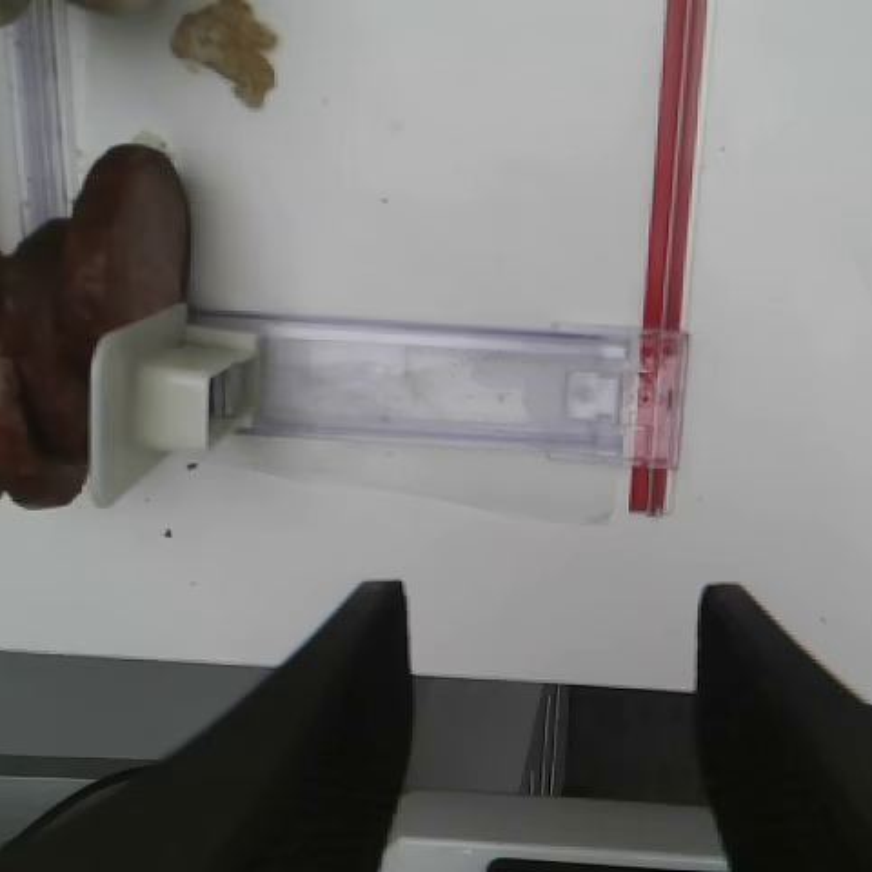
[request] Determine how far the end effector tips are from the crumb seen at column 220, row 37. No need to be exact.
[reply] My estimate: 18 centimetres.
